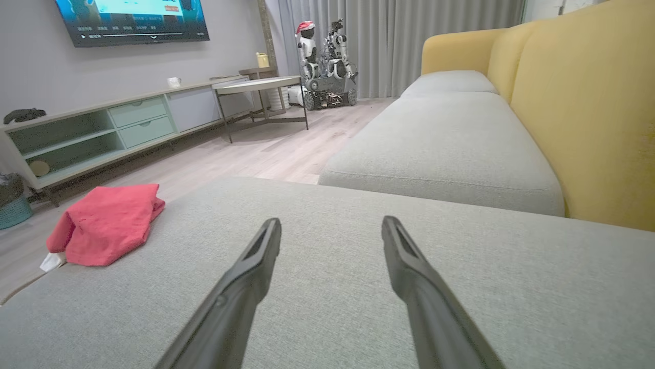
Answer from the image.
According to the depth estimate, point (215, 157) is 200.9 centimeters from the camera.
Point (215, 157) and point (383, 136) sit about 164.7 centimeters from each other.
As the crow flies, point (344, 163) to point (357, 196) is 23.8 centimeters.
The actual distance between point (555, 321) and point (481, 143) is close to 54.5 centimeters.
